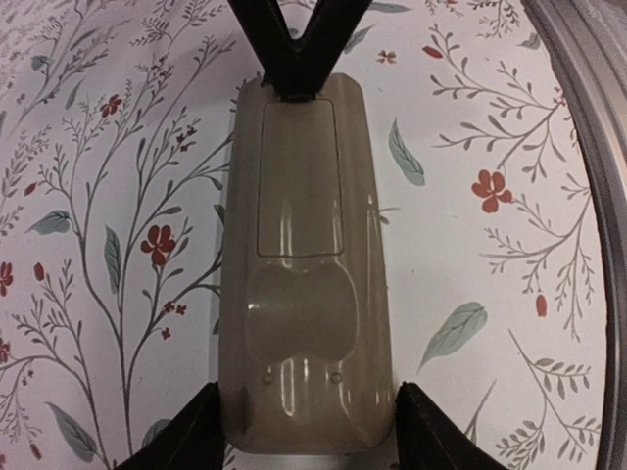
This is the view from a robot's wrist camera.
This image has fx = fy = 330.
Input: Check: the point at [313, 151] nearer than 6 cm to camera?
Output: No
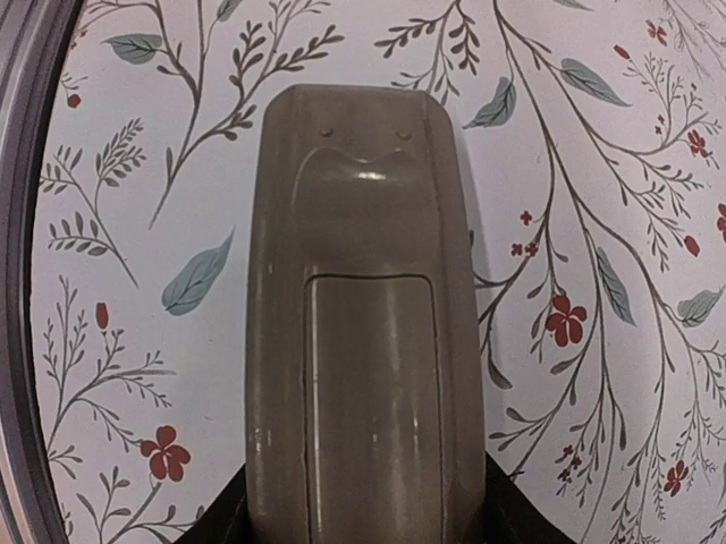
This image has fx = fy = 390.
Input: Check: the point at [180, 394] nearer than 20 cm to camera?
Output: Yes
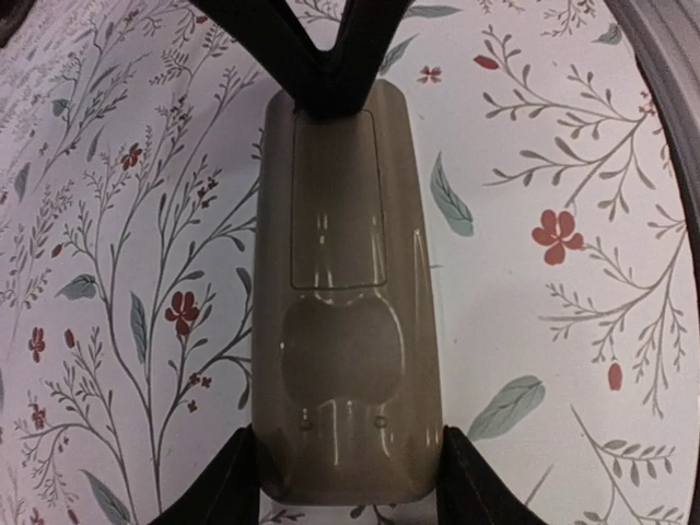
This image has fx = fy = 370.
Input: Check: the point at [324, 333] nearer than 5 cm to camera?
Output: No
